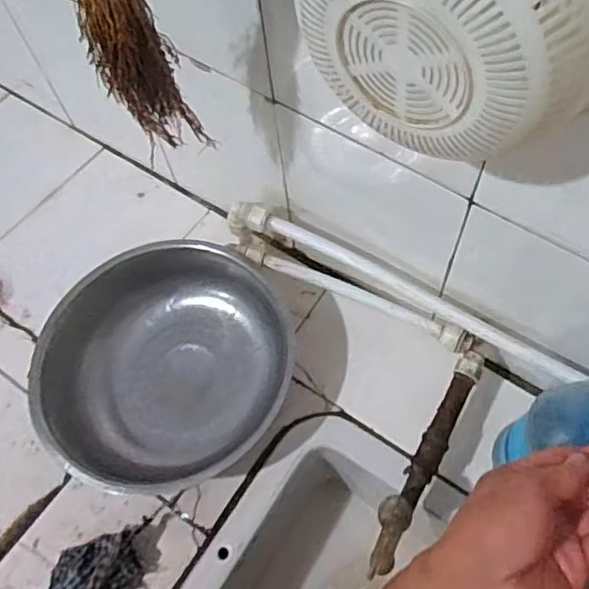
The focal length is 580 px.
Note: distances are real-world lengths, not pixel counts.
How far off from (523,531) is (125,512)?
0.46 meters

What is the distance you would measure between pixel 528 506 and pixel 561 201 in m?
0.20

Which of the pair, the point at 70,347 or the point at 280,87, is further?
the point at 70,347

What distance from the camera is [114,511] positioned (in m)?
0.69

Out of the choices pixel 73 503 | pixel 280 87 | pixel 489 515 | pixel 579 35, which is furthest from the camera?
pixel 73 503

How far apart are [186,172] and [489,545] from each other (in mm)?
610

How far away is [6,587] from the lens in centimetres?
67.6

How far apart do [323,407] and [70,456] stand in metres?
0.27

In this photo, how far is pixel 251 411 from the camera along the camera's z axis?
2.326ft

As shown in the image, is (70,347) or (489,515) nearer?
(489,515)

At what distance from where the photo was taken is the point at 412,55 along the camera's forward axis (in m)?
0.26

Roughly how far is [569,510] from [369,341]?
1.139 feet

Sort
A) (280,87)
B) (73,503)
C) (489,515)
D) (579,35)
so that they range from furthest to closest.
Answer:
(73,503), (280,87), (489,515), (579,35)

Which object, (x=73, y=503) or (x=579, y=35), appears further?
(x=73, y=503)

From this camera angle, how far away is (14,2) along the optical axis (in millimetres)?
718

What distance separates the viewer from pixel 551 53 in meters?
0.23

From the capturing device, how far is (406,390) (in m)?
0.69

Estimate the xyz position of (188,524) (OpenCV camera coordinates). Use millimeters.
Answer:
(-106, 236, 677)

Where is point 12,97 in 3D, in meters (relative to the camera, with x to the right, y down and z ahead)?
(-0.442, -0.319, 0.947)

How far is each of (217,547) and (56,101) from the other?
2.173ft

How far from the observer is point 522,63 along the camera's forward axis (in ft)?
0.75

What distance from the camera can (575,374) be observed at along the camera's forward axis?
0.55 meters

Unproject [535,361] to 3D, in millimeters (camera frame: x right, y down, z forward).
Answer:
(243, 65, 569)
